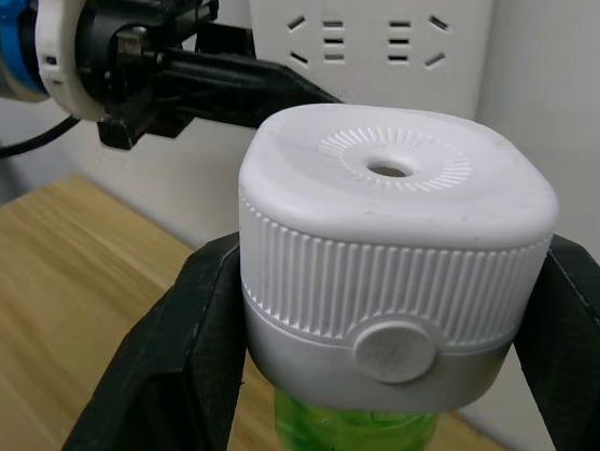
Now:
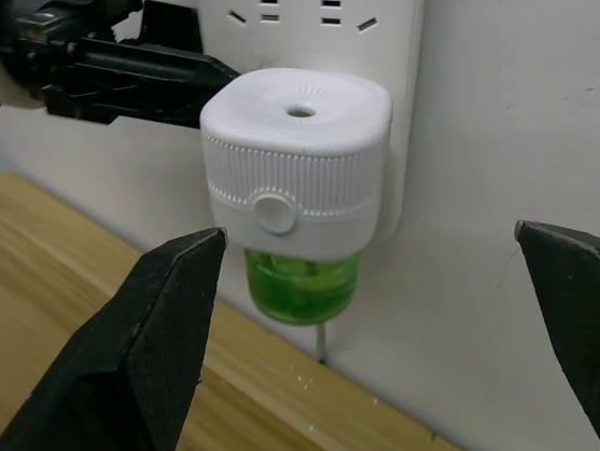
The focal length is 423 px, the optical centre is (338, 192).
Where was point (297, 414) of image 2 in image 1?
hidden
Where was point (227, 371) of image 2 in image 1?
hidden
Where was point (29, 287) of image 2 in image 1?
[97, 282]
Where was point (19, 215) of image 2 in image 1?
[84, 215]
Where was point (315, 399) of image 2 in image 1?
hidden
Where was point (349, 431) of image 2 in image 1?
hidden
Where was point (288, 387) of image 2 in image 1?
hidden
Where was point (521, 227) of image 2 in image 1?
on the gripper
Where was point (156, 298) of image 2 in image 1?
on the gripper
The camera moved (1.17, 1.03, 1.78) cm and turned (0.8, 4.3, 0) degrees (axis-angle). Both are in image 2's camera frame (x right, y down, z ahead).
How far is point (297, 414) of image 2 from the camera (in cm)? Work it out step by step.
Match in image 1: hidden, so can't triangulate
Depth ~ 32.9 cm
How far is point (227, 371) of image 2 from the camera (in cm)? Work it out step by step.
Match in image 1: hidden, so can't triangulate
Depth ~ 35.5 cm
